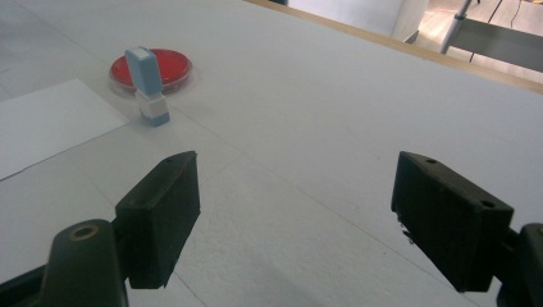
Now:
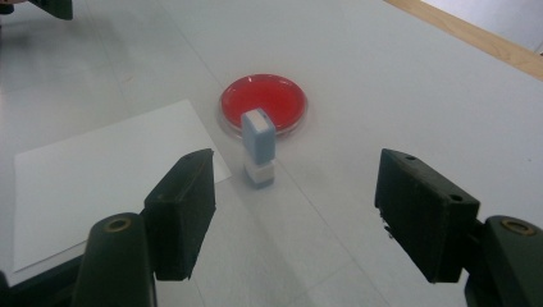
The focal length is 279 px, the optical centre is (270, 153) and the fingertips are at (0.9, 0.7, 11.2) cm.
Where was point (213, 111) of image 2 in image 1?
[104, 83]
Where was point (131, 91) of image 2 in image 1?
[9, 78]
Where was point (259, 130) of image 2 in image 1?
[141, 57]
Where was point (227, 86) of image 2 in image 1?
[113, 61]
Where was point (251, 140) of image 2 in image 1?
[136, 67]
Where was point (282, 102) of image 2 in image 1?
[168, 65]
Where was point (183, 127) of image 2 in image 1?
[75, 97]
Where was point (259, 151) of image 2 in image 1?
[146, 79]
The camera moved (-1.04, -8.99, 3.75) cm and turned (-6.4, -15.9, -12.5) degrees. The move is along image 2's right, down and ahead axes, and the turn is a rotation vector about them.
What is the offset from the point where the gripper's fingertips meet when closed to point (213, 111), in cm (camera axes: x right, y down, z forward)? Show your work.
Same point in image 1: (104, 83)
Lens distortion: small
With the camera's turn undone = (104, 83) rotated by (6.4, 15.9, 12.5) degrees = (211, 34)
Parallax in y = 34 - 111 = -77 px
Pixels from centre = 34 - 153 = -119 px
Depth = (focal length * move down - pixels from centre * move ahead) / parallax = (279 * (-8.99) - (-119) * 3.75) / (-77) = (-2508.21 - (-446.25)) / (-77) = -2061.96 / (-77) = 26.8 cm
Right of the camera = (x - centre x) * depth / focal length = (213 - 270) * 26.8 / 279 = -5.5 cm
Down from the camera = (y - centre y) * depth / focal length = (111 - 153) * 26.8 / 279 = -4.0 cm
Offset = (right, down, depth) - fingertips = (-5.5, -4.0, 26.8) - (0.9, 0.7, 11.2) = (-6.4, -4.7, 15.6) cm
Would closing now pinch that exact spot? no
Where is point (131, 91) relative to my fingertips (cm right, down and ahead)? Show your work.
Same point in image 1: (9, 78)
Lens distortion: small
With the camera's turn undone = (9, 78) rotated by (6.4, 15.9, 12.5) degrees = (140, 20)
Parallax in y = 20 - 91 = -71 px
Pixels from centre = 20 - 153 = -133 px
Depth = (focal length * move down - pixels from centre * move ahead) / parallax = (279 * (-8.99) - (-133) * 3.75) / (-71) = (-2508.21 - (-498.75)) / (-71) = -2009.46 / (-71) = 28.3 cm
Right of the camera ≈ -14.3 cm
Down from the camera ≈ -6.3 cm
Offset = (right, down, depth) - fingertips = (-14.3, -6.3, 28.3) - (0.9, 0.7, 11.2) = (-15.2, -7.0, 17.1) cm
Would closing now pinch that exact spot? no
